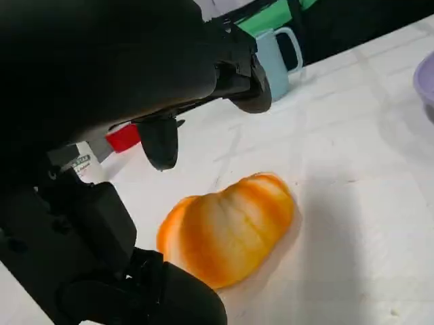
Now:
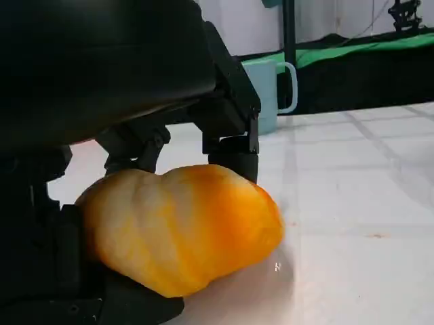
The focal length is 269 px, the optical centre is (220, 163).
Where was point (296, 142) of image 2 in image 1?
[308, 101]
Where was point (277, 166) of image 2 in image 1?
[290, 132]
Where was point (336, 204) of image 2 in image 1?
[330, 160]
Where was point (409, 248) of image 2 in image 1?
[371, 186]
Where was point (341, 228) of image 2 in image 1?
[330, 179]
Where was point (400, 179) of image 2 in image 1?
[384, 124]
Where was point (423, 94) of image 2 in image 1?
out of view
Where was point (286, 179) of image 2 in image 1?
[297, 143]
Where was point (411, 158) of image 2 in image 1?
[401, 96]
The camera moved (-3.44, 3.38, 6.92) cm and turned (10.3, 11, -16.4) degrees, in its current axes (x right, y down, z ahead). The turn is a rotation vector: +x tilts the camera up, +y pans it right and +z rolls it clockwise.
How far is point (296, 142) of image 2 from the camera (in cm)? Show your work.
Match in image 1: (308, 101)
Lens distortion: small
With the camera's turn undone = (308, 101) rotated by (-10.3, -11, 16.4) degrees = (259, 170)
Disparity in x = 259 - 296 = -37 px
Pixels from centre = 259 - 220 = 39 px
Depth = (focal length * move right - pixels from centre * move ahead) / disparity = (269 * (-3.44) - 39 * 6.92) / (-37) = (-925.36 - 269.88) / (-37) = -1195.24 / (-37) = 32.3 cm
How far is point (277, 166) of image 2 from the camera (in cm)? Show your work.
Match in image 1: (290, 132)
Lens distortion: small
With the camera's turn undone = (290, 132) rotated by (-10.3, -11, 16.4) degrees = (236, 193)
Disparity in x = 236 - 277 = -41 px
Pixels from centre = 236 - 220 = 16 px
Depth = (focal length * move right - pixels from centre * move ahead) / disparity = (269 * (-3.44) - 16 * 6.92) / (-41) = (-925.36 - 110.72) / (-41) = -1036.08 / (-41) = 25.3 cm
